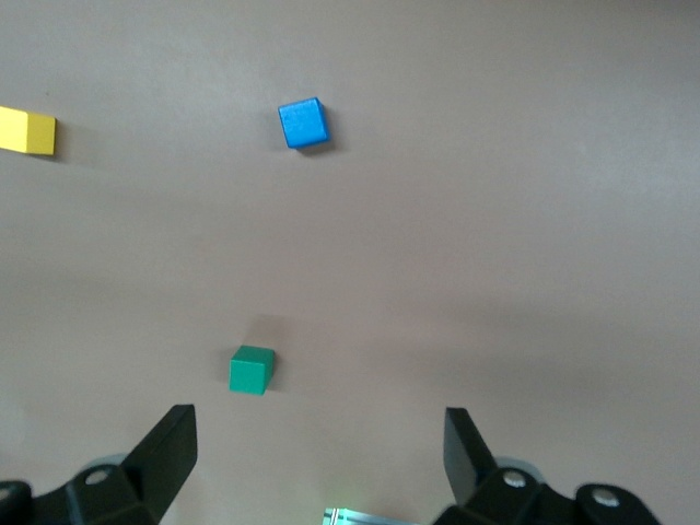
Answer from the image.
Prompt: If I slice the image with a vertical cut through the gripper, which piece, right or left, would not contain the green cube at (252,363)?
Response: right

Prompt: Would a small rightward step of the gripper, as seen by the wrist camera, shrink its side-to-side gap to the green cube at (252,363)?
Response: no

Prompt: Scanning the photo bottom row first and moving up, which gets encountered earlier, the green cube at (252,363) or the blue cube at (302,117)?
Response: the green cube

